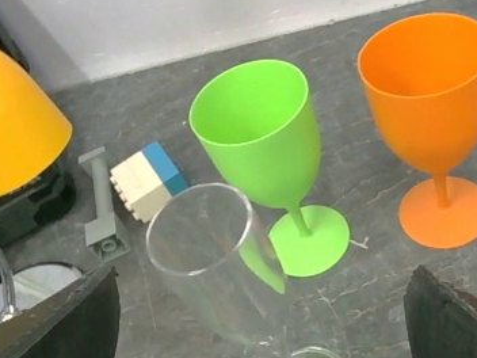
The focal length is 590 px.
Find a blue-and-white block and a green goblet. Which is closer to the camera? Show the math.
Blue-and-white block: at (149, 181), depth ≈ 57.9 cm
Green goblet: at (252, 120), depth ≈ 43.6 cm
Compare the depths: 43.6 < 57.9
Closer to the camera: green goblet
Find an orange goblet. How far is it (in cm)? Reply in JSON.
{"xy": [428, 56], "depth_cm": 40.2}
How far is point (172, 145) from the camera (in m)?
0.65
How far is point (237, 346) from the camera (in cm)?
47.1
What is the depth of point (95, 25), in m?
0.76
